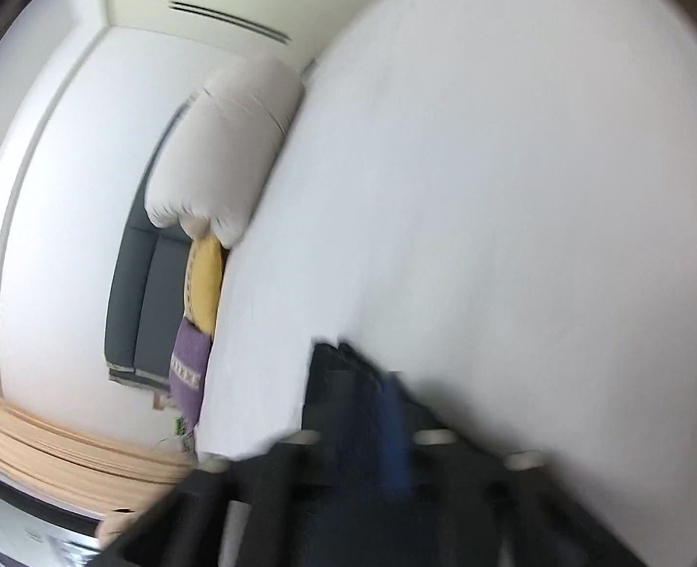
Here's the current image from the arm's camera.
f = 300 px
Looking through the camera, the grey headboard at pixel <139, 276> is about 1.581 m away.
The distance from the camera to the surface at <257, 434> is 0.387 m.
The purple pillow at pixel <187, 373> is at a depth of 1.087 m.
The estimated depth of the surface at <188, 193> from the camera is 0.733 m.
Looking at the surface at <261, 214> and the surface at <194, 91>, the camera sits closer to the surface at <261, 214>.
